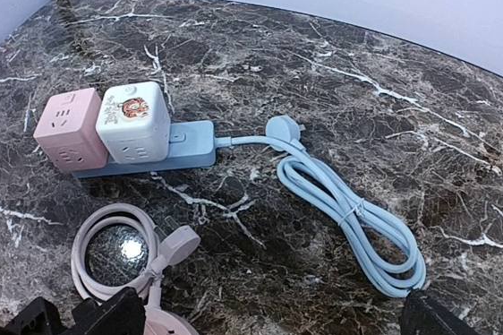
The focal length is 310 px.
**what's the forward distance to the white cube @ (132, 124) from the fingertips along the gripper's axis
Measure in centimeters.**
16.4 cm more.

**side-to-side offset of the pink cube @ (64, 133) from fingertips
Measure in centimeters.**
I'd say 18.9 cm to the left.

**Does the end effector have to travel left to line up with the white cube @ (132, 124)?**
Yep

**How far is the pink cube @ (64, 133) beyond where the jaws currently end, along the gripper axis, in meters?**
About 0.157 m, forward only.

